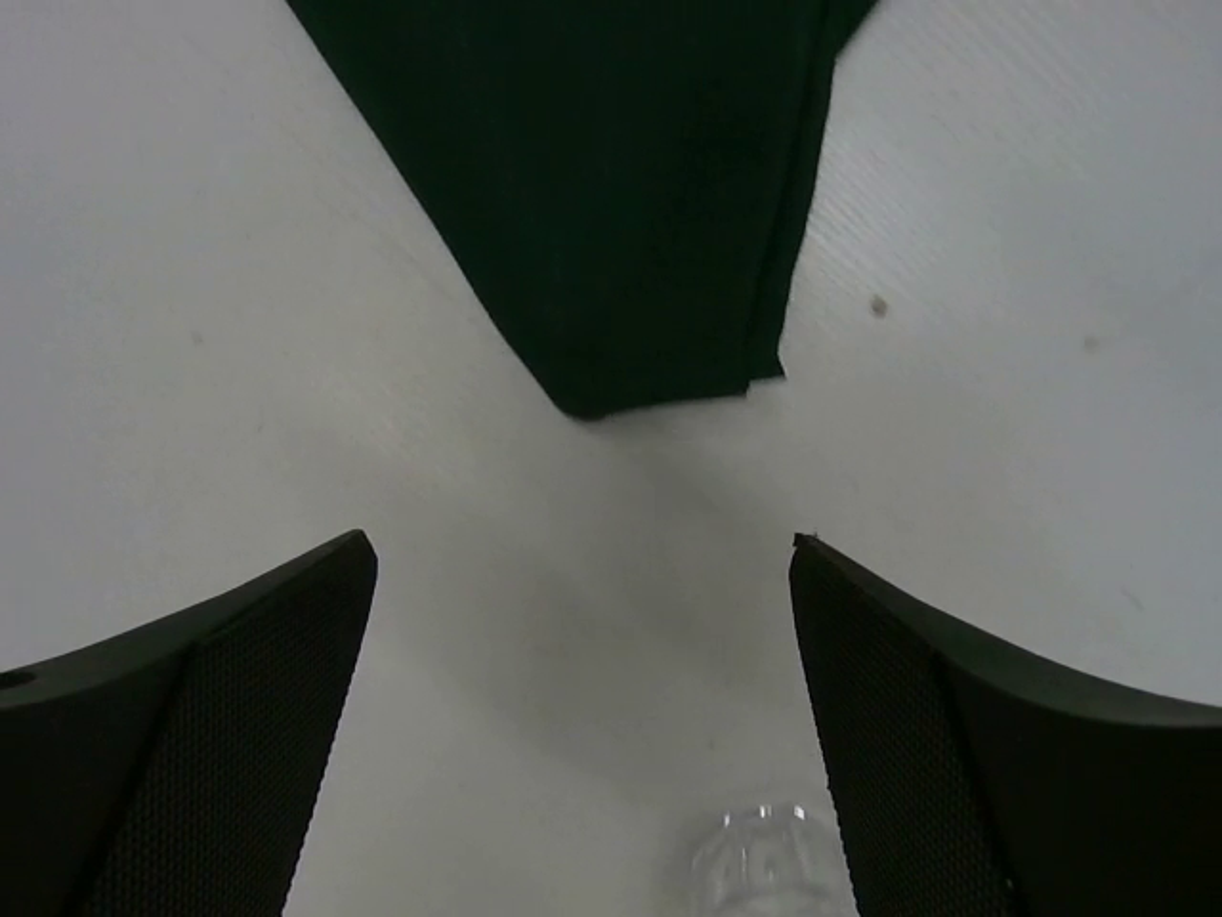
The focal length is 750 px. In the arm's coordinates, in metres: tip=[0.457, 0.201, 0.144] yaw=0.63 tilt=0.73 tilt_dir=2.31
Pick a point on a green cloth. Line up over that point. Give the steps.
Green cloth: at (608, 157)
Going straight down, the gripper lands at: (628, 459)
Gap right in the picture ≈ -0.008 m
Gap up in the picture ≈ 0.103 m
Picture right, in the arm's axes = (cos(yaw), sin(yaw)) = (cos(0.63), sin(0.63)) = (0.808, 0.589)
Picture up, in the arm's axes = (-sin(yaw), cos(yaw)) = (-0.589, 0.808)
Move = gap right · picture right + gap up · picture up = -0.008 · (0.808, 0.589) + 0.103 · (-0.589, 0.808) = (-0.067, 0.079) m
Target = tip + move = (0.457, 0.201) + (-0.067, 0.079) = (0.390, 0.280) m
Distance to move = √((-0.067)² + 0.079²) = 0.104 m
Lined up before the move (within 0.02 m)? 0.104 ≥ 0.02, so no
